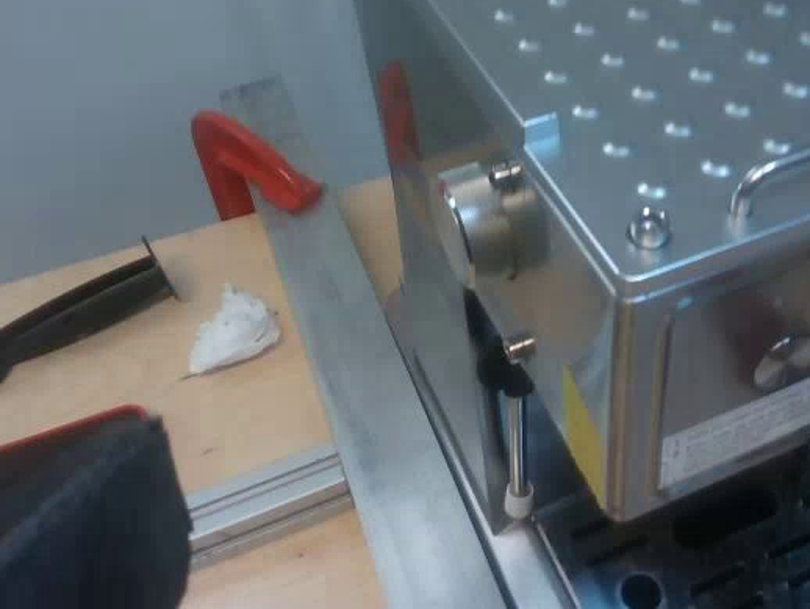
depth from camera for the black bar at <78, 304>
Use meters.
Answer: 0.62 meters
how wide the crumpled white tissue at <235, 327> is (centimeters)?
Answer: 4 centimeters
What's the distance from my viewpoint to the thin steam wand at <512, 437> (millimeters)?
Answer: 405 millimeters
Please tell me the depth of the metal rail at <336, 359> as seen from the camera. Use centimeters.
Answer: 55 centimeters
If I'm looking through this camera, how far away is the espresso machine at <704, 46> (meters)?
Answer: 0.26 meters
